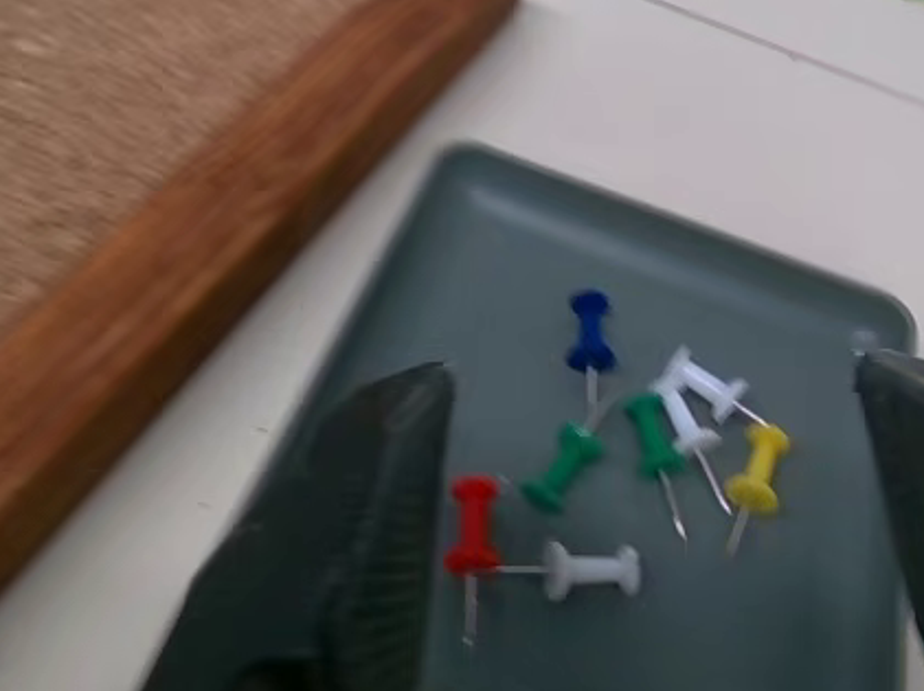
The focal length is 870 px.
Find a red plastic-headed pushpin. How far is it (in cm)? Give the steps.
Position in the image: (475, 558)
Endpoints: (471, 477), (471, 646)
Size in the image = 646 - 477 = 169 px
Physical size ≈ 2.3 cm
Depth = focal length · physical size / size in the image = 870 · 2.3 / 169 = 11.8 cm
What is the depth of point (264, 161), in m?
0.136
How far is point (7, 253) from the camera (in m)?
0.120
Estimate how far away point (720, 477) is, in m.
0.141
